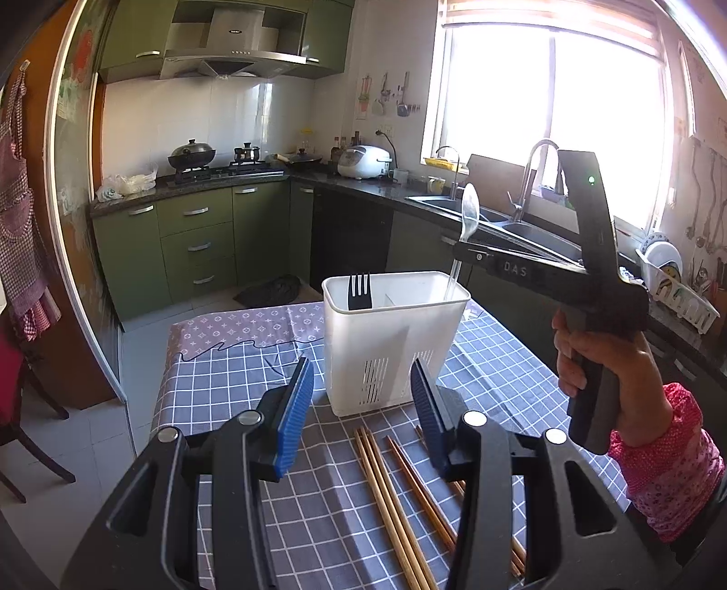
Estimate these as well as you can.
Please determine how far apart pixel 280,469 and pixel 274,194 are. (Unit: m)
1.804 m

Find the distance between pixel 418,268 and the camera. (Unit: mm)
1132 mm

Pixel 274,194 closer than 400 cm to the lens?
yes

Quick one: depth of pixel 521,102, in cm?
105.7 cm

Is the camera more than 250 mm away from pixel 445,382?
yes

